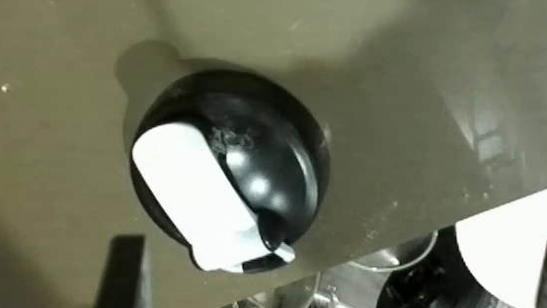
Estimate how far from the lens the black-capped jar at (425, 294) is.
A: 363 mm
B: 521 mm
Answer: B
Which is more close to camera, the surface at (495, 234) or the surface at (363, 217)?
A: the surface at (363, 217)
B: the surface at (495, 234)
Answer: A
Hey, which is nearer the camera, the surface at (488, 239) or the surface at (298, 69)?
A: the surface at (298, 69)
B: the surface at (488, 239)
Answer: A
